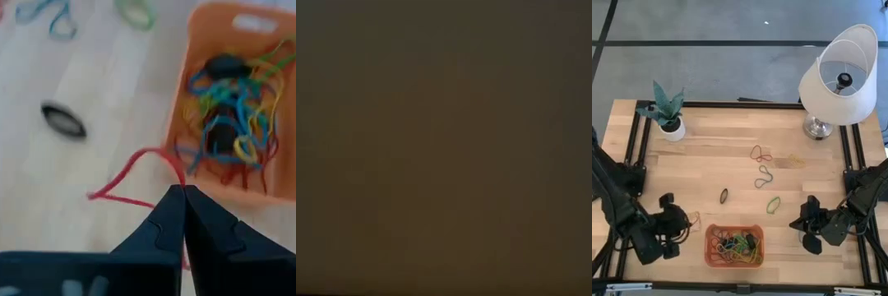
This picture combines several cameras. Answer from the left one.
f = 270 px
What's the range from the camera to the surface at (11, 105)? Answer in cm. 32.1 centimetres
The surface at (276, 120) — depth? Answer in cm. 31.0 centimetres
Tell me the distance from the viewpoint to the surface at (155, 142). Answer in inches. 12.0 inches
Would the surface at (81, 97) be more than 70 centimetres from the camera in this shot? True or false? False
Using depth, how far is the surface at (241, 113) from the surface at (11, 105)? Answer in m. 0.263 metres
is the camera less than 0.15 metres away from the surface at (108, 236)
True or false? False
